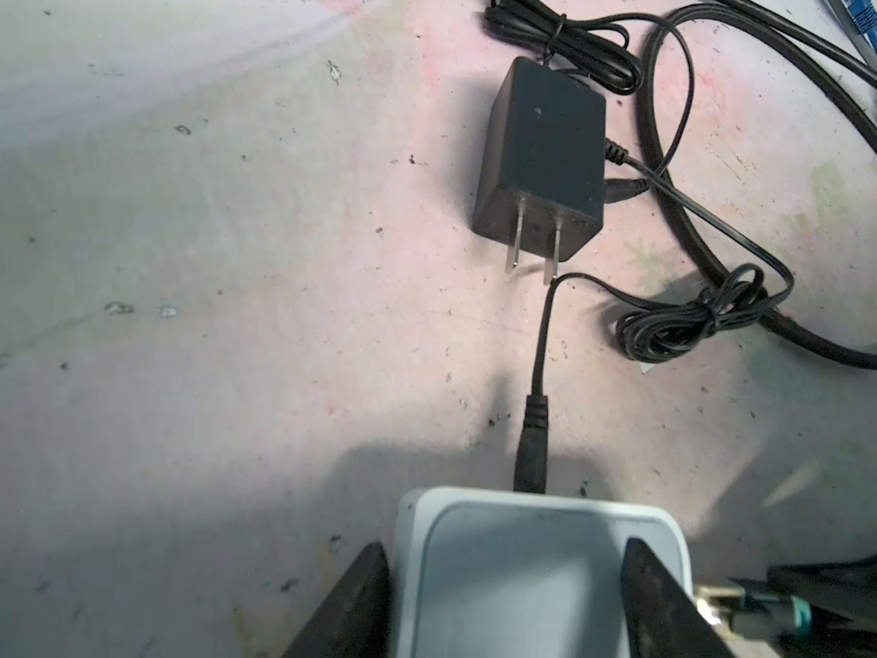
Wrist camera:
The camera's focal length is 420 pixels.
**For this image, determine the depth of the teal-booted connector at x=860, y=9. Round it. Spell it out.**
twelve inches

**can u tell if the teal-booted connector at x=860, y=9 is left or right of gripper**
right

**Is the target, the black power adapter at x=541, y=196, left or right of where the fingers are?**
right

